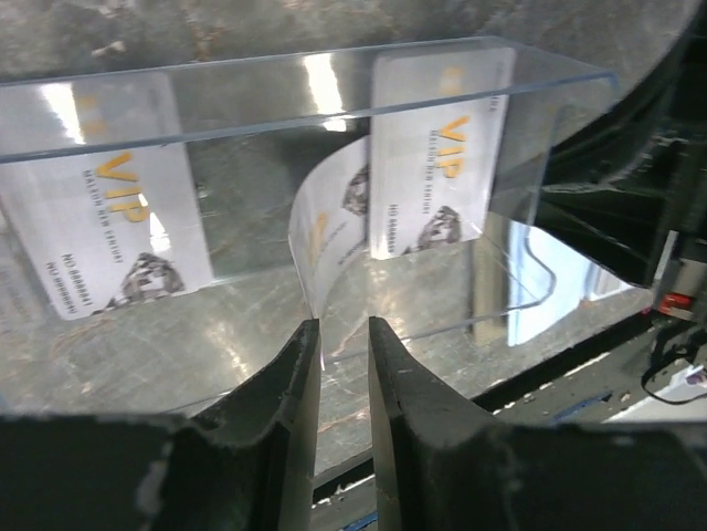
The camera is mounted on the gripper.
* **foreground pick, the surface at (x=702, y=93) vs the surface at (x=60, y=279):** the surface at (x=702, y=93)
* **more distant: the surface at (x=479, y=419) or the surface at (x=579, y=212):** the surface at (x=579, y=212)
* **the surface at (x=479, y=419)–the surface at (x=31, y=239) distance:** 17.0 centimeters
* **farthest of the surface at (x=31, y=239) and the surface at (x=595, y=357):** the surface at (x=595, y=357)
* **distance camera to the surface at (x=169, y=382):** 23.4 centimeters
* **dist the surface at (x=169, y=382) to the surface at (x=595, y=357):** 32.9 centimeters
